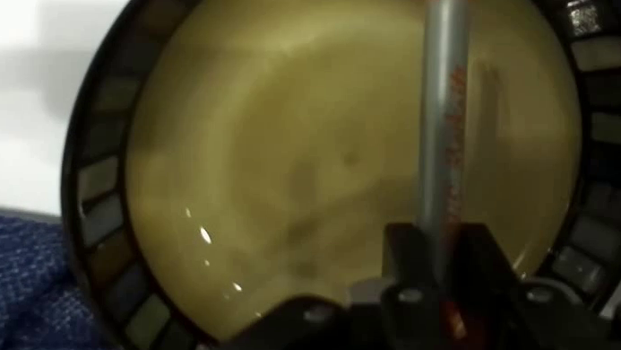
distance camera to the marker at pixel 446,113 = 16.1cm
estimated depth of the bowl at pixel 311,49 = 24.2cm
estimated depth of pixel 479,90 = 25.3cm
point-to-point distance pixel 55,14–the marker at pixel 446,113 = 15.5cm
d(the bowl at pixel 311,49, pixel 25,23) = 10.3cm
pixel 25,23 z-depth = 24.0cm
distance from camera to pixel 555,144 = 25.4cm
